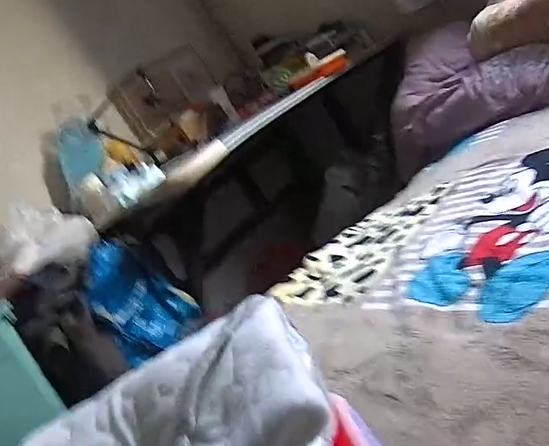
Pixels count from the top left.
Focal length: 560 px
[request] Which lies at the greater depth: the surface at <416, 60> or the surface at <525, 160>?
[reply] surface at <416, 60>
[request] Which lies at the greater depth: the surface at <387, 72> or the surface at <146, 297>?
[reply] surface at <387, 72>
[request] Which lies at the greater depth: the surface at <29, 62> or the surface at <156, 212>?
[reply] surface at <29, 62>
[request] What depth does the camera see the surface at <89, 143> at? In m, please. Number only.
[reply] 1.52
